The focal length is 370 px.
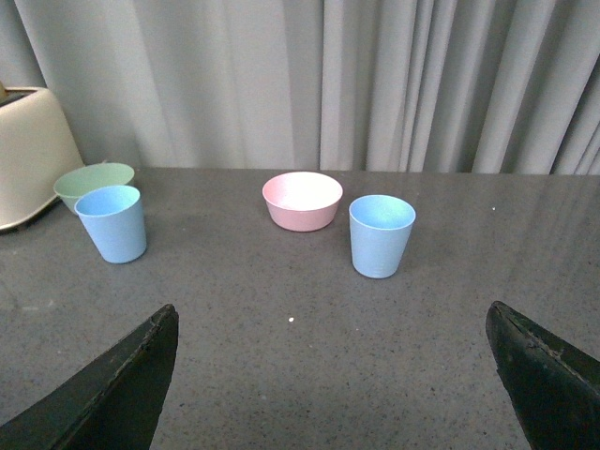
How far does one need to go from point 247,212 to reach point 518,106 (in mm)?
502

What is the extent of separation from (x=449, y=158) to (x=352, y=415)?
1.829 ft

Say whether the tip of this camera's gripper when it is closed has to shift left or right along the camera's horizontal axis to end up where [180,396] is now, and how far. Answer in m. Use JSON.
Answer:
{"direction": "left", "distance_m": 0.116}

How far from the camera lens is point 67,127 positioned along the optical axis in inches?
26.99

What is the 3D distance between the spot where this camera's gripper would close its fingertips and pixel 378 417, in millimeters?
263

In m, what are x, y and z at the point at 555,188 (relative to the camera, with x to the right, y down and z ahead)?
(0.470, -0.075, 0.681)

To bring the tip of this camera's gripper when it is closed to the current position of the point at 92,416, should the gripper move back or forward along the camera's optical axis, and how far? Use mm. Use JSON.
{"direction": "back", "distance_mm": 37}

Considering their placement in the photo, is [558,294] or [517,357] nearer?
[517,357]

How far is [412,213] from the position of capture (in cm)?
44.2

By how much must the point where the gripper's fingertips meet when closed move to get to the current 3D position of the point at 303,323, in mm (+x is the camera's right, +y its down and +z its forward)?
(-5, 80, 307)

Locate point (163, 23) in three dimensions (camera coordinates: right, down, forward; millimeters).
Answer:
(-228, -343, 617)

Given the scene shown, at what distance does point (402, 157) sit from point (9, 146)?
2.148 ft

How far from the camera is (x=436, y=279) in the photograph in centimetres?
46.9

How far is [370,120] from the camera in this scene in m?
0.688

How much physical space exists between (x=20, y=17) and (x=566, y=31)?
0.897 m

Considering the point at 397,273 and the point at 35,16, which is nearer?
the point at 397,273

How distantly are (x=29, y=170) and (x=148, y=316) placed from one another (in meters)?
0.373

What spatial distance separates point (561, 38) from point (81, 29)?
2.620 feet

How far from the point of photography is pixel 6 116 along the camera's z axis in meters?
0.557

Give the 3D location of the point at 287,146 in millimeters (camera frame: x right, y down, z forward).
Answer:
(-25, -161, 729)

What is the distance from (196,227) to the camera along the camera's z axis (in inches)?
22.75

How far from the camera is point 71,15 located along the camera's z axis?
0.629m

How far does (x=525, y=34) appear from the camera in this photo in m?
0.577

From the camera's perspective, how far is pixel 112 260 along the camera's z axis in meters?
0.494

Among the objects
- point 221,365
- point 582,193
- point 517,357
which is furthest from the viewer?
point 582,193

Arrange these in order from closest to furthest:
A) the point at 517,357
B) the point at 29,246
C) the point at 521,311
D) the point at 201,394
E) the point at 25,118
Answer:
the point at 517,357 < the point at 201,394 < the point at 521,311 < the point at 29,246 < the point at 25,118

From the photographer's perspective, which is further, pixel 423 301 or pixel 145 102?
pixel 145 102
